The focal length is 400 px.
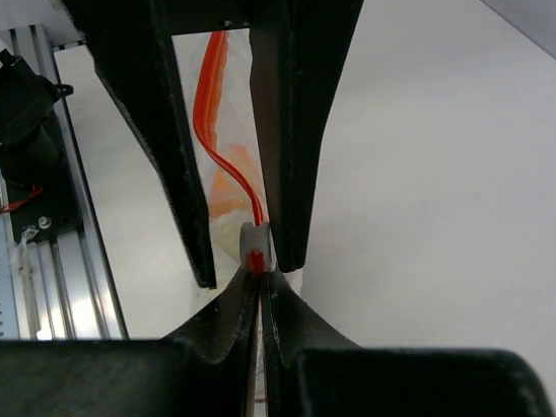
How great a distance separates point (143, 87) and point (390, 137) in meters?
0.478

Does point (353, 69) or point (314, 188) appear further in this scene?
point (353, 69)

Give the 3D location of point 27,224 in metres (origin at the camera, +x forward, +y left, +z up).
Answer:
(0.422, 0.271, -0.018)

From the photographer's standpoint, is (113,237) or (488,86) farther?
(488,86)

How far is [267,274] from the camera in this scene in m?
0.122

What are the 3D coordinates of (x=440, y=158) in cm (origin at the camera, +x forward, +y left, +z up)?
(50.2, -20.4, 6.2)

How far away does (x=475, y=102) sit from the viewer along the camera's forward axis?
56.0cm

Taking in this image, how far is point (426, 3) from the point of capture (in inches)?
27.23

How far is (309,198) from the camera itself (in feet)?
0.338

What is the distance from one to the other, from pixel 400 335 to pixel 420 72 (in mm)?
397

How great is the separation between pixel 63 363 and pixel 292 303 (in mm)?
70

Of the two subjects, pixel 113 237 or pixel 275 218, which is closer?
pixel 275 218

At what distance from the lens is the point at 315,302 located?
0.396 m

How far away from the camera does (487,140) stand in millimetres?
521

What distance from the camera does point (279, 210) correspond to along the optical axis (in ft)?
0.352

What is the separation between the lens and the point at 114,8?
0.070m

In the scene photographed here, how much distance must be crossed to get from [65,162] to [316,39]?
18.42 inches

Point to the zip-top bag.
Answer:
[234, 107]
